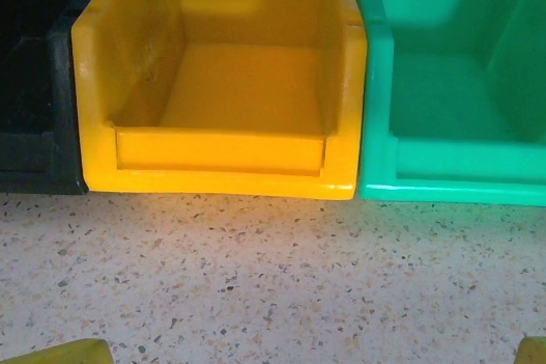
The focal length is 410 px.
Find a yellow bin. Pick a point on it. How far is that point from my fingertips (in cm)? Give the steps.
Where the fingertips would meet: pixel (312, 360), depth ≈ 9.3 cm
Yellow bin: pixel (220, 64), depth ≈ 28.9 cm
Forward = object depth − fingertip depth = 28.9 − 9.3 = 19.6 cm
Right of the fingertips ≈ -6.3 cm
Down from the fingertips ≈ -13.8 cm
Distance = √(forward² + right² + down²) = √(19.6² + (-6.3)² + (-13.8)²) = 24.8 cm
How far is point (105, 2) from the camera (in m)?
0.18
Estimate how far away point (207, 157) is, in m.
0.18
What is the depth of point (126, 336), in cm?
16.7
